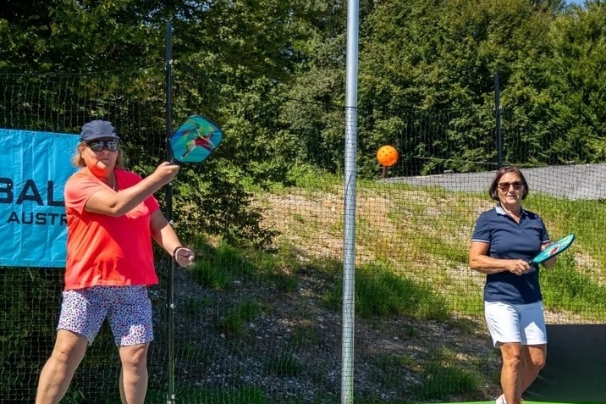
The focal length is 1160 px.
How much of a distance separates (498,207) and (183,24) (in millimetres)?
7450

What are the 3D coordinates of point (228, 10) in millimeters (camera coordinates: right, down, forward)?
(-953, -2446, 15037)

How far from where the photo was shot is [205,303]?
55.7 feet

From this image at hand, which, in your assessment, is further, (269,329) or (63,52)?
(269,329)

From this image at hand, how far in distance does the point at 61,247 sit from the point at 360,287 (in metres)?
9.79

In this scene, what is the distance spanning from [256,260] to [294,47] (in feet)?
11.9

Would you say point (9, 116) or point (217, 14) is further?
point (217, 14)

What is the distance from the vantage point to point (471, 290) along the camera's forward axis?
20630mm

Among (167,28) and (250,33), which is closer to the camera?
(167,28)

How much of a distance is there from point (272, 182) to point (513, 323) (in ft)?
25.5

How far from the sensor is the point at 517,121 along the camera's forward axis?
3529 cm

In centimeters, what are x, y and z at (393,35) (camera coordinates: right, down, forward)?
(392, -714, 5002)

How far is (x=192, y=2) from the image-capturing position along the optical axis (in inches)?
560

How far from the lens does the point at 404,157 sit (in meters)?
19.2

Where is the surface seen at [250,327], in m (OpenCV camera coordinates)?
(-0.77, 1.85, 17.16)

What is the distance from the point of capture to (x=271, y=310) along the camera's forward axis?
17834 mm

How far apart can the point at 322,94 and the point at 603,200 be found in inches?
943

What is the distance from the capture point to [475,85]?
4582cm

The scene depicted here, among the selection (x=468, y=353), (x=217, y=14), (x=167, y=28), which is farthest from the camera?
(x=468, y=353)

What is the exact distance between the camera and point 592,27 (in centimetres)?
5434

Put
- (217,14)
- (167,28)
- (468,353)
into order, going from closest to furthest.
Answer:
(167,28), (217,14), (468,353)

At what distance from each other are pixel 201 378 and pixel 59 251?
181 inches

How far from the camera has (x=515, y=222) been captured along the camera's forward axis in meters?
7.55
